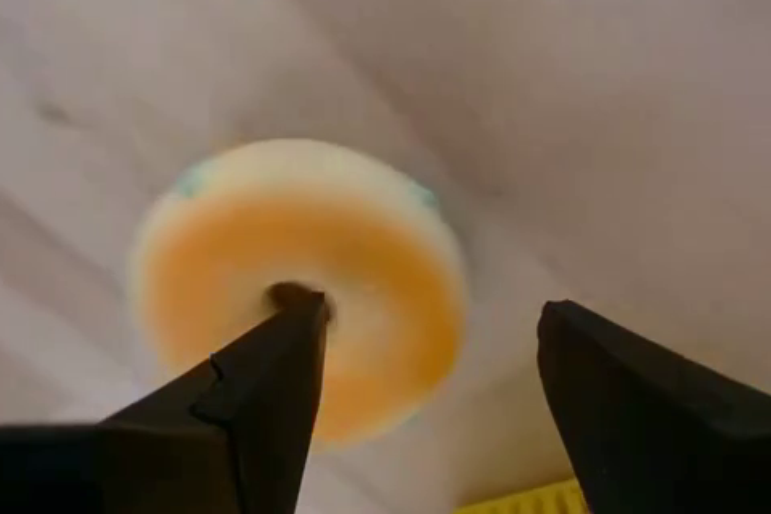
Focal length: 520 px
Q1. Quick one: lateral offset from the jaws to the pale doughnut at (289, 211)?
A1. 3.1 centimeters to the left

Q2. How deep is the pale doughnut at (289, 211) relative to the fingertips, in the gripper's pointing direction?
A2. ~1.1 centimeters

